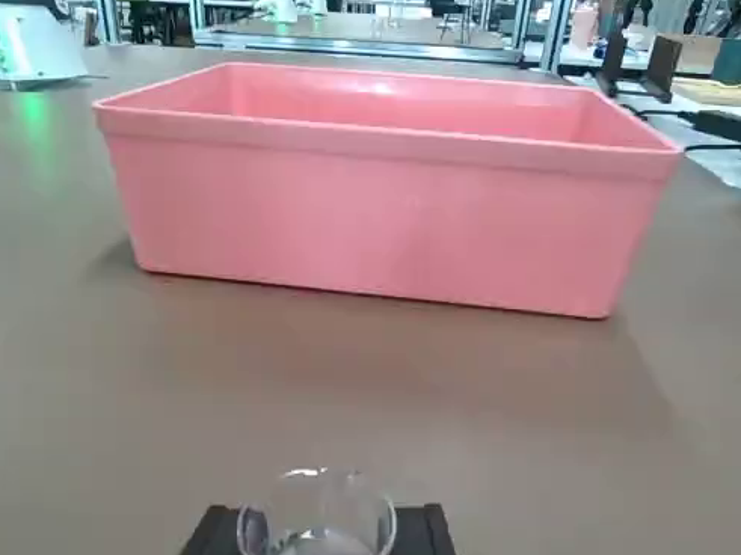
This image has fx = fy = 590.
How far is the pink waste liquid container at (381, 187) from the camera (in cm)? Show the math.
Real size: about 29.9 cm
Edge pixels: (110, 154), (653, 209)
Size in pixels = sqrt((653 - 110)^2 + (209 - 154)^2) = 546 px
Distance = focal length * real size / size in pixels = 590 * 29.9 / 546 = 32.3 cm
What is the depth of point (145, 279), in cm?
36.8
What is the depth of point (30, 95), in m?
0.883
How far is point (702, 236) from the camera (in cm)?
49.2
